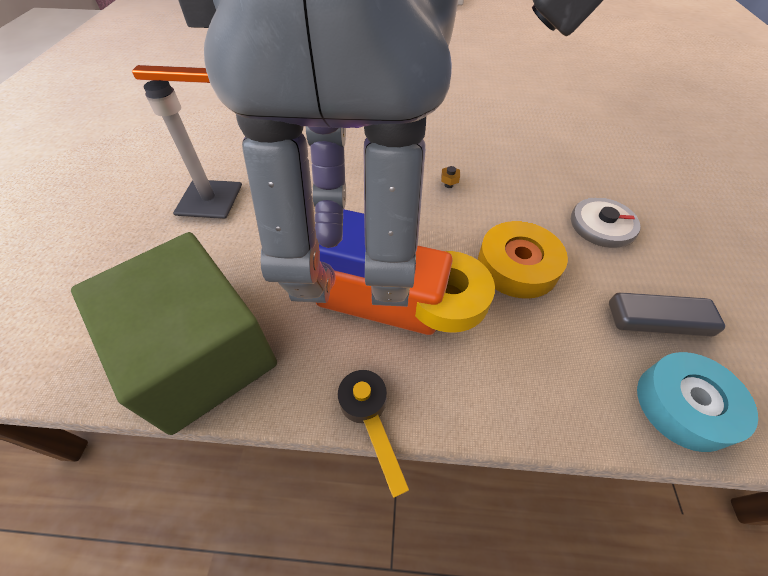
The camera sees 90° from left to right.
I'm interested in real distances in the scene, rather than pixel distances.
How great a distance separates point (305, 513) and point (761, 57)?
5.525 feet

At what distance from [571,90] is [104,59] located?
1.158 m

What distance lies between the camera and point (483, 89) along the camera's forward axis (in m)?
0.899

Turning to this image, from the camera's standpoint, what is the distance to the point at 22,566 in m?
0.943

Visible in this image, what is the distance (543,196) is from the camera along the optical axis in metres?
0.676

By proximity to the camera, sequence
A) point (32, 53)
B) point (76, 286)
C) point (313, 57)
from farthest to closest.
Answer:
1. point (32, 53)
2. point (76, 286)
3. point (313, 57)

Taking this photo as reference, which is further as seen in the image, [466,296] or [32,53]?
[32,53]

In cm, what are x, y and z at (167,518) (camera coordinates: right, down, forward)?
(-56.4, 60.1, 100.5)

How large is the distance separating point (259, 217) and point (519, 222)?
51.1 cm

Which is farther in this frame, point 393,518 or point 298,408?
point 393,518

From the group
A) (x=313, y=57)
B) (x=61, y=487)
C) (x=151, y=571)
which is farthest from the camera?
(x=61, y=487)

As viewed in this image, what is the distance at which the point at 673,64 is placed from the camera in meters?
0.978

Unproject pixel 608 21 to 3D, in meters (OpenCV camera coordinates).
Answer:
(0.665, -0.789, 1.142)

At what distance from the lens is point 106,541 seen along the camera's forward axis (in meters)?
0.974

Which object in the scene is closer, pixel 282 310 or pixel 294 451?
pixel 282 310

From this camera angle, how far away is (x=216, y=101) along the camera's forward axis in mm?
862

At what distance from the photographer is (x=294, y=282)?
17.0 cm

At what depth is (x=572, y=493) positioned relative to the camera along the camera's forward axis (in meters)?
1.043

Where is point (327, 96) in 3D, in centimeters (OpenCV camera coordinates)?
(-1.6, -5.5, 11.1)

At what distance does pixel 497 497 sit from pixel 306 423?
82.2cm

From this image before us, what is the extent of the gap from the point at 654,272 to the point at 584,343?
0.185 metres

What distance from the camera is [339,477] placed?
106.4 cm

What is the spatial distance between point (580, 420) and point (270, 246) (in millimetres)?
431
